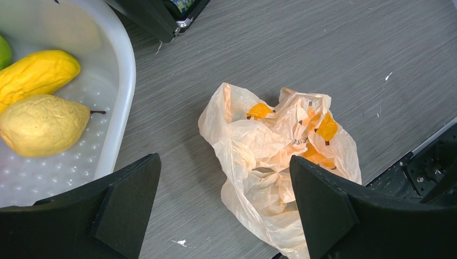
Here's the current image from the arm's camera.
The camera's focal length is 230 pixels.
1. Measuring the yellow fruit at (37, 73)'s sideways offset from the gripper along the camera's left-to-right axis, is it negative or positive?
negative
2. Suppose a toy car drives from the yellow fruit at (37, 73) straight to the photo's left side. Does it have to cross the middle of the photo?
no
